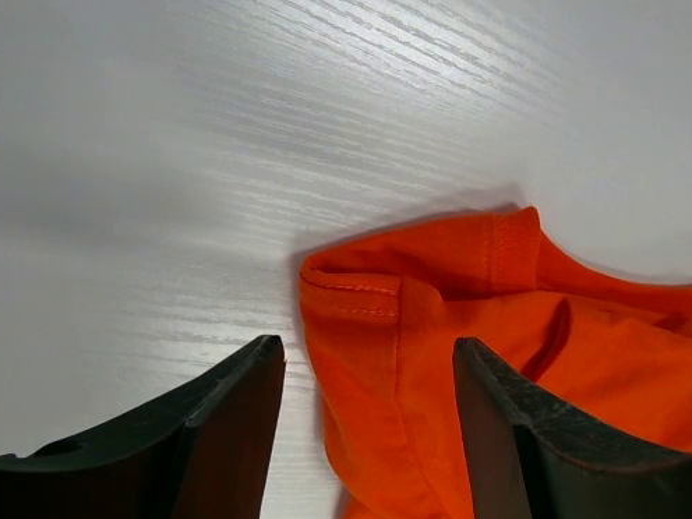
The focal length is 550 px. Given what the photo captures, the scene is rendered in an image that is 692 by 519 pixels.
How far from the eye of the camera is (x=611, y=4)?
19.4cm

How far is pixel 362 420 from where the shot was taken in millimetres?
201

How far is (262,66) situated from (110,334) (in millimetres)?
96

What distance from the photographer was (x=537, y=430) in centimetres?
7.9

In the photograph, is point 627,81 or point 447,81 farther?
point 627,81

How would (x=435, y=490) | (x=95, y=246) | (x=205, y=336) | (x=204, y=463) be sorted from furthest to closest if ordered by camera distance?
(x=435, y=490)
(x=205, y=336)
(x=95, y=246)
(x=204, y=463)

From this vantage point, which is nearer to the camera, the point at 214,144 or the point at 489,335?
the point at 214,144

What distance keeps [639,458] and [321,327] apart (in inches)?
5.12

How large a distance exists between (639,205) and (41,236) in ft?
0.75

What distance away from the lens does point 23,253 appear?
6.38 inches

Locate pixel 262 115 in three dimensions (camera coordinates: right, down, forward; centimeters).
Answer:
(-2.5, -4.3, 16.9)

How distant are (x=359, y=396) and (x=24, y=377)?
10.8 cm

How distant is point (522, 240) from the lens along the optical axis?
199mm

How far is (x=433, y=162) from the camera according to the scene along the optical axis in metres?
0.19

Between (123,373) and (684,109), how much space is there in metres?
0.24

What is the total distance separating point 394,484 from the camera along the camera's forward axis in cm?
21.7

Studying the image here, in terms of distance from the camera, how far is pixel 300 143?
0.577 ft

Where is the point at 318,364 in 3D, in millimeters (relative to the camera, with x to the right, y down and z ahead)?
(-9, 37, 193)

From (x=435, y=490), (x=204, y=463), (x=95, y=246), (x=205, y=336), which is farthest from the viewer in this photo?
(x=435, y=490)

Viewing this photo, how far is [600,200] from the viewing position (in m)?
0.23

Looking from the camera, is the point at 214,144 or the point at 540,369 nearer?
the point at 214,144

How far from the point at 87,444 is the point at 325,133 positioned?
0.12 m

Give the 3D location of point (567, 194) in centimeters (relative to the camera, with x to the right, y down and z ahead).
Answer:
(9.0, -2.7, 21.8)
